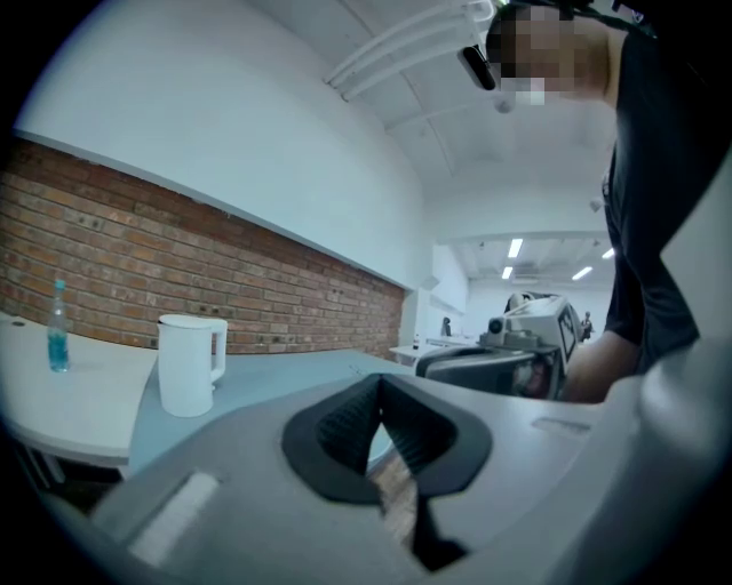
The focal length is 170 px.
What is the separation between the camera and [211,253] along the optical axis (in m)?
0.602

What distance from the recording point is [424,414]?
6.6 centimetres

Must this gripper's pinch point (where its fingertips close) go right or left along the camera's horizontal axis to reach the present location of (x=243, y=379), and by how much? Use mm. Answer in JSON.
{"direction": "left", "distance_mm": 449}

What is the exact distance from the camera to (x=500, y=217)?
1585 millimetres

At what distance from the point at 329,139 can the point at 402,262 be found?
123.2 centimetres

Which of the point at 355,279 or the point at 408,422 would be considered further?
the point at 355,279

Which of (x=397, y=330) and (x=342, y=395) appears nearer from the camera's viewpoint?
(x=342, y=395)

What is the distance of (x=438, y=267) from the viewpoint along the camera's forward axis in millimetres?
2071

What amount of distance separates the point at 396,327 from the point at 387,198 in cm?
136.4

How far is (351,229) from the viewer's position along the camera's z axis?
113.7cm

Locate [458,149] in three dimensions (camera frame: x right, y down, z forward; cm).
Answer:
(113.5, -180.5, 169.0)

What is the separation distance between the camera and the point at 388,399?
9.4cm

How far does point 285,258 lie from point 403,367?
94.0 cm

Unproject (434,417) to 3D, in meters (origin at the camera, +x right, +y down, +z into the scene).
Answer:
(0.027, 0.054, 0.060)

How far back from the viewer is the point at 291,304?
0.937 metres

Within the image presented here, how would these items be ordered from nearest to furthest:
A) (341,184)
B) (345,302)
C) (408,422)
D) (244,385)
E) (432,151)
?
(408,422)
(244,385)
(341,184)
(345,302)
(432,151)

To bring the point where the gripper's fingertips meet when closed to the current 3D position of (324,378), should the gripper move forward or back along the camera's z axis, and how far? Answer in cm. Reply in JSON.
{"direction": "forward", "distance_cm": 55.6}

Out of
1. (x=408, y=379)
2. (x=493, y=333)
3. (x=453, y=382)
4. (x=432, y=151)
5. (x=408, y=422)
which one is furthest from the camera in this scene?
(x=432, y=151)

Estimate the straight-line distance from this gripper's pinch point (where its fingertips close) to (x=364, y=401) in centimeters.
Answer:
2.8

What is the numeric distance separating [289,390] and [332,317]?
2.270 ft

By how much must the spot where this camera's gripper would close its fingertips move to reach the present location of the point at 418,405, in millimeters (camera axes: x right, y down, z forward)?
(15, 1, -40)

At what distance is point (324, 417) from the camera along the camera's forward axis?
0.199ft

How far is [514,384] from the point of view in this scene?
0.109 m

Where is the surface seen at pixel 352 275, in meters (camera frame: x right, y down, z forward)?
(-0.128, -0.111, 1.348)

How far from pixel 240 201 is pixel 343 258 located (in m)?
0.688

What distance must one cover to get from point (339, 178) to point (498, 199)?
1854mm

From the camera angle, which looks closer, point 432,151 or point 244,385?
point 244,385
